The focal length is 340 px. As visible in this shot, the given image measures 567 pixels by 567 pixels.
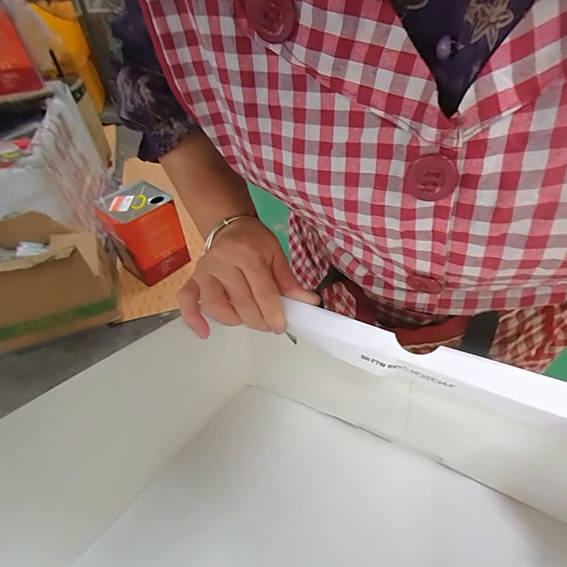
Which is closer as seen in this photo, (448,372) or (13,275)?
(448,372)

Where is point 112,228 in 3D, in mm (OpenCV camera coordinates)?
(-703, -226, 1406)

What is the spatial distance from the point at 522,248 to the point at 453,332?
17.6 cm

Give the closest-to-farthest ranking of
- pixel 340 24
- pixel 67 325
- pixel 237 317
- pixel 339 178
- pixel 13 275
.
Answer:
pixel 340 24 < pixel 339 178 < pixel 237 317 < pixel 13 275 < pixel 67 325

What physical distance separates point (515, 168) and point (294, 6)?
13.0 cm

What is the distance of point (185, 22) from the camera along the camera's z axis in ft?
0.681

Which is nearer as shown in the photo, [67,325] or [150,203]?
[67,325]

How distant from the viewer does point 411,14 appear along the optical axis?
15.7 centimetres

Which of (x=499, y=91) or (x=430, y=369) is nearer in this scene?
(x=499, y=91)

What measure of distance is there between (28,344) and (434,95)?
4.839 ft

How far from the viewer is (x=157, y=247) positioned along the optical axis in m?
1.401

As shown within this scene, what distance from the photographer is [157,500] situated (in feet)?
0.848

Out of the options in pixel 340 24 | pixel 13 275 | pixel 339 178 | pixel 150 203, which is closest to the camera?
pixel 340 24

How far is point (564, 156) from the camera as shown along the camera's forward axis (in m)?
0.140

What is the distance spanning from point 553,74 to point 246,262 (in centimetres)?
19.8

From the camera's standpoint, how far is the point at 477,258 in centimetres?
18.6

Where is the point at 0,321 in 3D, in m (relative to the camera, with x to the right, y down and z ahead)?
(-0.927, 0.124, 1.122)

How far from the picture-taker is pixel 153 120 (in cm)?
32.2

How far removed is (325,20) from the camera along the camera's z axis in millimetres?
163

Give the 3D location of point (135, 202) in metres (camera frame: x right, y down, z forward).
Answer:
(-0.597, -0.328, 1.381)

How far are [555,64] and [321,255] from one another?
0.274 meters

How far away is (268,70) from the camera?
19.3 cm

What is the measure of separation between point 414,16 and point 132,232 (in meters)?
1.297
